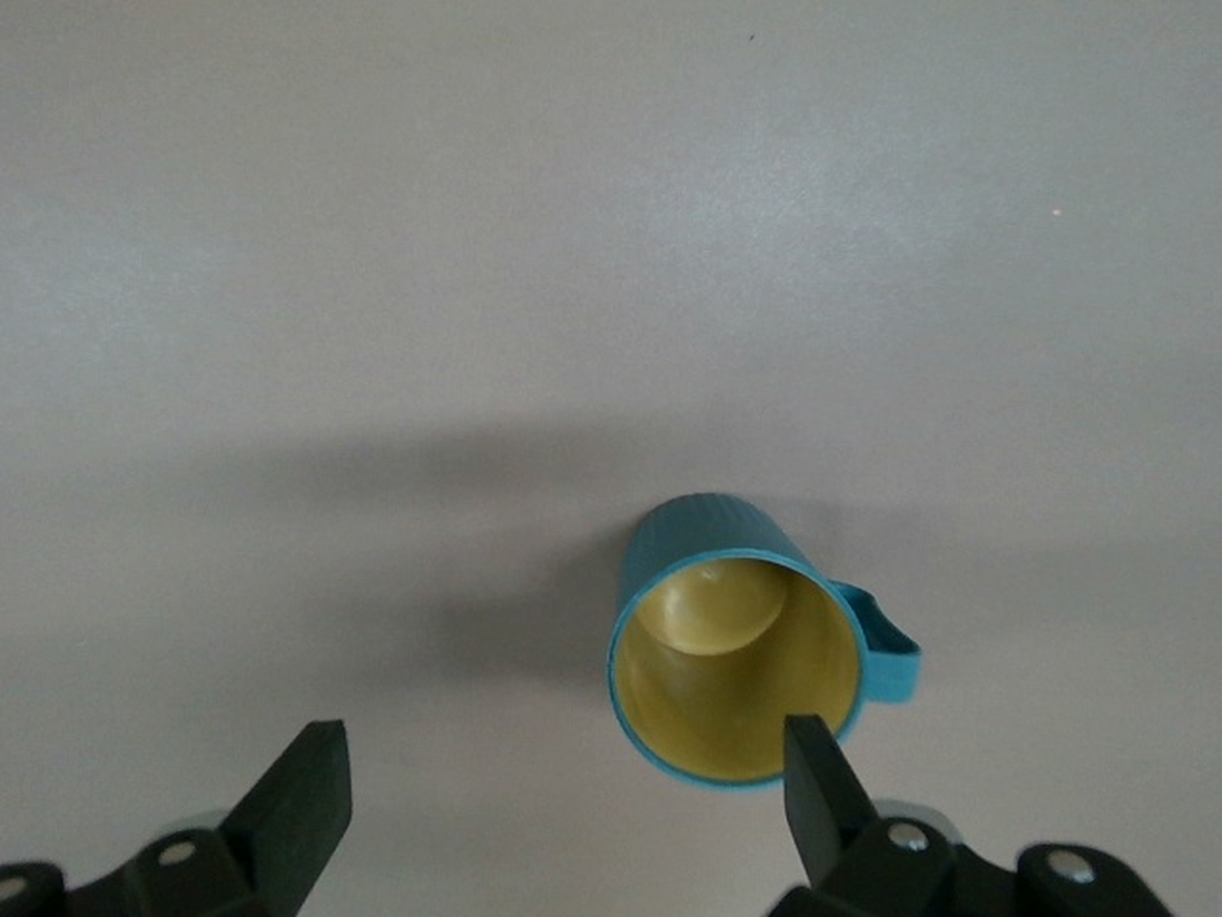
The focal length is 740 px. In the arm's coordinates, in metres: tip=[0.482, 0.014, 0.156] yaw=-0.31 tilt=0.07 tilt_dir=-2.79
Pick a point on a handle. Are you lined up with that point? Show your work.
Handle: pixel (892, 658)
Spot straight below the gripper: (605, 542)
Error right in the picture ≈ 0.098 m
Error up in the picture ≈ -0.017 m
Picture right, in the arm's axes = (cos(yaw), sin(yaw)) = (cos(-0.31), sin(-0.31)) = (0.952, -0.305)
Picture up, in the arm's axes = (-sin(yaw), cos(yaw)) = (0.305, 0.952)
Move = error right × picture right + error up × picture up = 0.098 × (0.952, -0.305) + (-0.017) × (0.305, 0.952) = (0.088, -0.046) m
Target = tip + move = (0.482, 0.014) + (0.088, -0.046) = (0.570, -0.032) m
Distance to move = √(0.088² + (-0.046)²) = 0.099 m
Lined up (within 0.02 m)? 0.099 ≥ 0.02, so no
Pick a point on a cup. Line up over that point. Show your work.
Cup: pixel (736, 639)
Spot straight below the gripper: (605, 542)
Error right in the picture ≈ 0.056 m
Error up in the picture ≈ -0.041 m
Picture right, in the arm's axes = (cos(yaw), sin(yaw)) = (cos(-0.31), sin(-0.31)) = (0.952, -0.305)
Picture up, in the arm's axes = (-sin(yaw), cos(yaw)) = (0.305, 0.952)
Move = error right × picture right + error up × picture up = 0.056 × (0.952, -0.305) + (-0.041) × (0.305, 0.952) = (0.041, -0.056) m
Target = tip + move = (0.482, 0.014) + (0.041, -0.056) = (0.523, -0.042) m
Distance to move = √(0.041² + (-0.056)²) = 0.069 m
Already lined up (within 0.02 m)? 0.069 ≥ 0.02, so no
